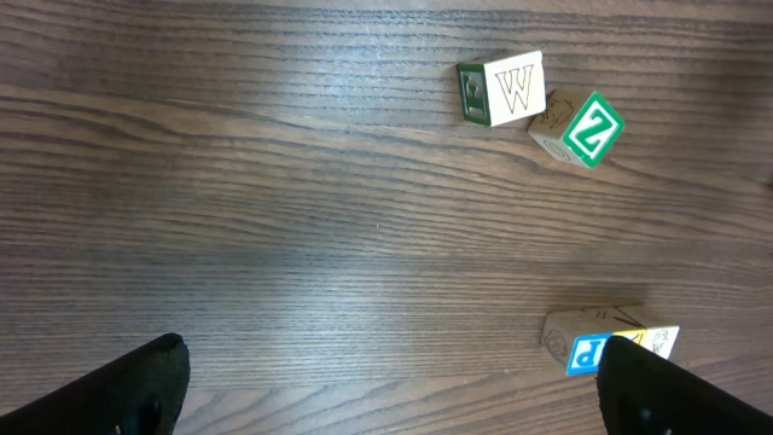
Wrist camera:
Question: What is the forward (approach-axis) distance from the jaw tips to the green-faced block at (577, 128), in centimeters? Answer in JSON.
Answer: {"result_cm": 13.0}

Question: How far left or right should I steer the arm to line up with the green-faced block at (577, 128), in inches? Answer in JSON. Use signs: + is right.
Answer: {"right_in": 3.9}

